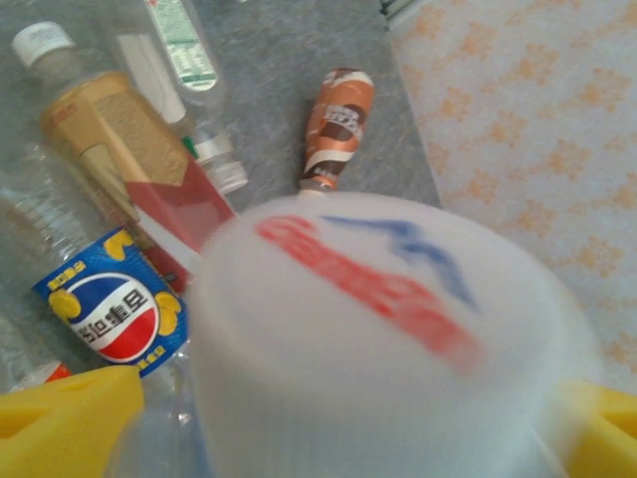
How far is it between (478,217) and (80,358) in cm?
58.4

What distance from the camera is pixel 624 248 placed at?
19.99 inches

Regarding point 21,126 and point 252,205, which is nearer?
point 21,126

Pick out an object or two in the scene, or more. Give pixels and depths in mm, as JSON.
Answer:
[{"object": "tan-and-red bottle", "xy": [110, 149], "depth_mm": 228}, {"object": "Pepsi-labelled bottle", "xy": [110, 319], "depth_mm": 214}]

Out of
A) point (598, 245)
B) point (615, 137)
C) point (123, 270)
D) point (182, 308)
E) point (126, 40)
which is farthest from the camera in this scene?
point (598, 245)

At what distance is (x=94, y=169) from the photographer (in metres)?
0.230

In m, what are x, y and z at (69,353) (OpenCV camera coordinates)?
(-0.154, 0.071, 0.244)

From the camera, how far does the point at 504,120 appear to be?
0.583m

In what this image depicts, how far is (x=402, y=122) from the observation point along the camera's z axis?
57.1 centimetres

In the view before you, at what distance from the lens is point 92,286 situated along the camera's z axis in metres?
0.209

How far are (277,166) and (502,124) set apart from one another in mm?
389

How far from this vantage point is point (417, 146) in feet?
1.921

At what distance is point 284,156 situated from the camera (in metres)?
0.401

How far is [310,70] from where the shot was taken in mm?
457

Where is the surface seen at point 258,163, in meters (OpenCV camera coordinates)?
(-0.053, -0.073, 0.377)

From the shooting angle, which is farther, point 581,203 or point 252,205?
point 581,203

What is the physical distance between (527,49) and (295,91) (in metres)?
0.353

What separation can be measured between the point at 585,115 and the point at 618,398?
56.5cm
